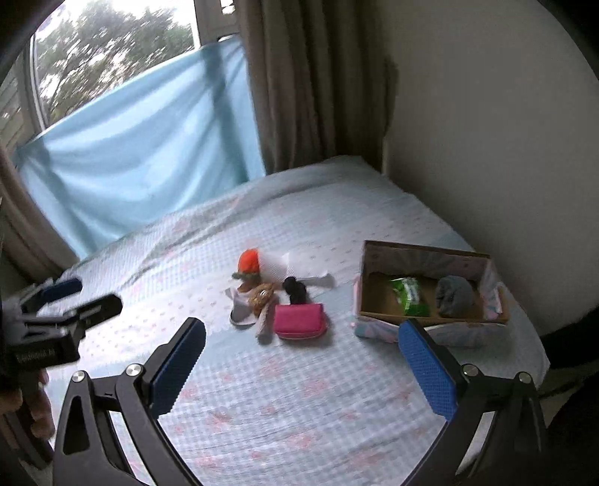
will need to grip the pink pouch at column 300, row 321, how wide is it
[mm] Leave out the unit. 68
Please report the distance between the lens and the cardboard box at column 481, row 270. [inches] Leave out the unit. 15.9
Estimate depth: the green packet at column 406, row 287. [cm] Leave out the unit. 41.6
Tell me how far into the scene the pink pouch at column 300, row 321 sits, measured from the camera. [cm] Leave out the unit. 42.3
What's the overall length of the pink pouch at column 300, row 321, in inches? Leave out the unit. 3.9
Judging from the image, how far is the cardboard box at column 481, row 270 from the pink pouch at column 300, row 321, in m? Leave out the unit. 0.423
